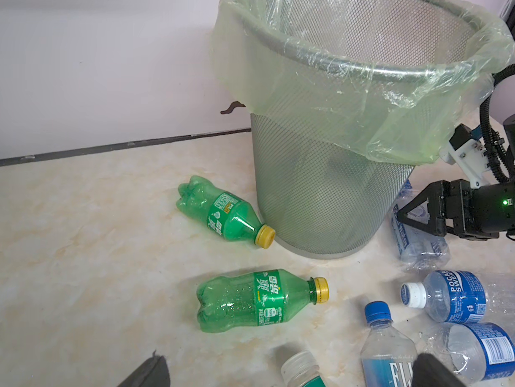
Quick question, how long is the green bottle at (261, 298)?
6.1 inches.
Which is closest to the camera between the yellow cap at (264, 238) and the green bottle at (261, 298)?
The green bottle.
